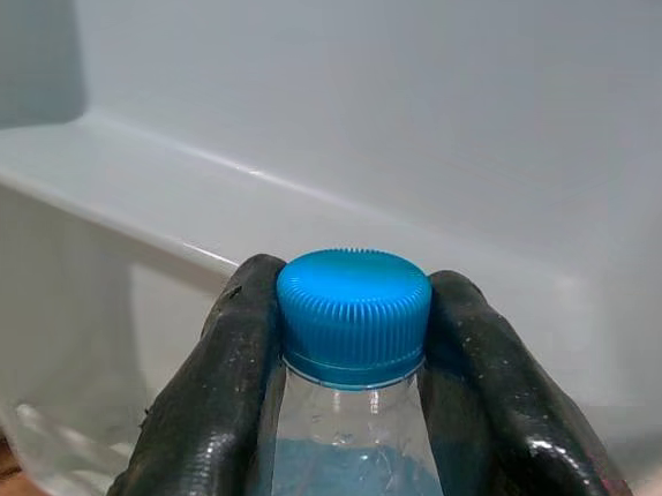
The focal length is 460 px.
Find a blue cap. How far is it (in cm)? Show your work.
Position in the image: (353, 312)
Endpoints: (283, 319), (427, 319)
Span in pixels = 427 - 283 = 144 px
Physical span ≈ 2.6 cm
Depth = focal length × physical span / span in pixels = 460 × 2.6 / 144 = 8.3 cm
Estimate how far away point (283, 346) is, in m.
0.083
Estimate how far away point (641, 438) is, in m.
0.141
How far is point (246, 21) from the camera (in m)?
0.193
